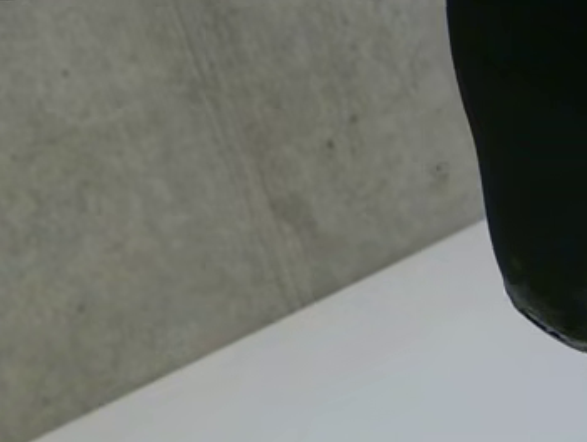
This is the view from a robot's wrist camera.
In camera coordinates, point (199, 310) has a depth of 67.7cm.
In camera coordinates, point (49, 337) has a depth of 62.0cm.
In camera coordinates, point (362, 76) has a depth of 72.7cm.
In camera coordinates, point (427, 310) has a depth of 63.5cm.
